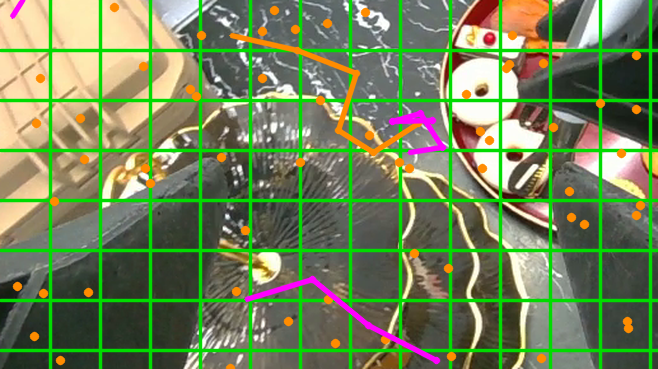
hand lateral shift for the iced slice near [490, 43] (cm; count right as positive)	+9.3
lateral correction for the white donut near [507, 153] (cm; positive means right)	+10.3
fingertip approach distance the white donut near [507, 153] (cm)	20.3
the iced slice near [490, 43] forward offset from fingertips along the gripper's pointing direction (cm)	30.2
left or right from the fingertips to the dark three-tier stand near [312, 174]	left
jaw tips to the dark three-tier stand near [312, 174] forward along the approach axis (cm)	7.5
